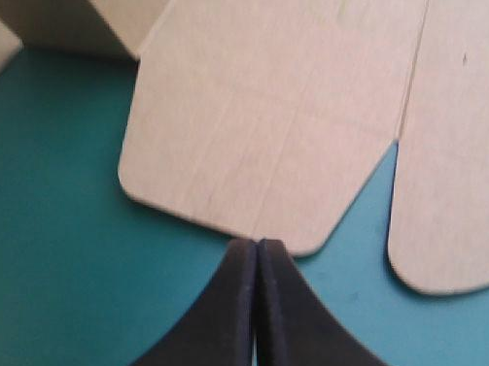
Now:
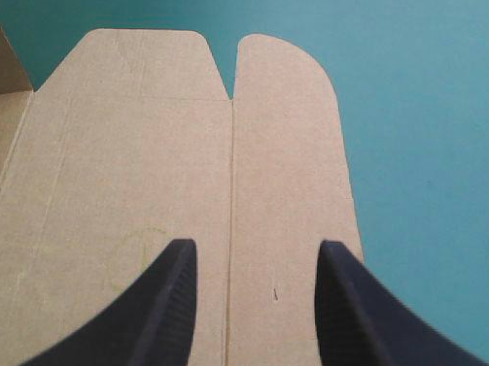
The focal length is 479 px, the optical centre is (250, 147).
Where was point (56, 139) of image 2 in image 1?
out of view
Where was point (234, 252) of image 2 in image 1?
[429, 21]
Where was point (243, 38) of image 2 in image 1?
out of view
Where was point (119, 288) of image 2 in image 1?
[319, 15]
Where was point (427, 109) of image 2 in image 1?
out of view
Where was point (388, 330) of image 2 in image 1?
on the gripper
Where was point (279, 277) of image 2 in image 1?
[471, 47]
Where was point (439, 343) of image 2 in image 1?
on the gripper
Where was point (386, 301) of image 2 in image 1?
on the gripper
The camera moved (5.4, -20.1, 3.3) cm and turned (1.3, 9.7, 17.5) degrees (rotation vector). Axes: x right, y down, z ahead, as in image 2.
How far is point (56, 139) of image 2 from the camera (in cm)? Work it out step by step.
Match in image 1: out of view, so can't triangulate
Depth by eye ≈ 43.4 cm
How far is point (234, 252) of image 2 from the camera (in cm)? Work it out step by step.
Match in image 1: (429, 21)
Lens distortion: small
With the camera's turn undone = (429, 21) rotated by (-1.3, -9.7, -17.5) degrees = (300, 3)
Shift in y = 3 - 252 = -249 px
Pixels from centre = 3 - 147 = -144 px
Depth = (focal length · move down - pixels from centre · move ahead) / shift = (479 · (-20.1) - (-144) · 3.3) / (-249) = (-9627.9 - (-475.2)) / (-249) = -9152.7 / (-249) = 36.8 cm
